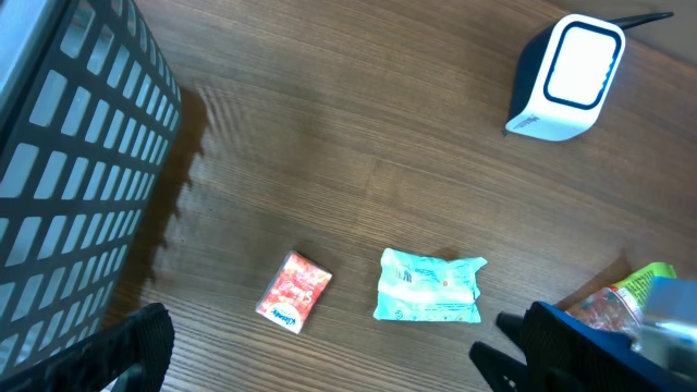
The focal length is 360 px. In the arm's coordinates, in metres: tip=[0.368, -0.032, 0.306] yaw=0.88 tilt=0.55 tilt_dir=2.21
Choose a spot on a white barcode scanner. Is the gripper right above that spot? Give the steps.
White barcode scanner: pixel (572, 54)
Where the gripper would land: (309, 246)
Gap right in the picture: about 0.279 m
Gap up in the picture: about 0.210 m
Picture right, in the arm's axes = (cos(yaw), sin(yaw)) = (cos(0.88), sin(0.88)) = (0.637, 0.771)
Picture up, in the arm's axes = (-sin(yaw), cos(yaw)) = (-0.771, 0.637)
Move = gap right * picture right + gap up * picture up = 0.279 * (0.637, 0.771) + 0.210 * (-0.771, 0.637) = (0.016, 0.349) m
Target = tip + move = (0.368, -0.032) + (0.016, 0.349) = (0.384, 0.317) m
Distance to move = sqrt(0.016^2 + 0.349^2) = 0.349 m
Lined up (within 0.02 m)? 0.349 >= 0.02, so no
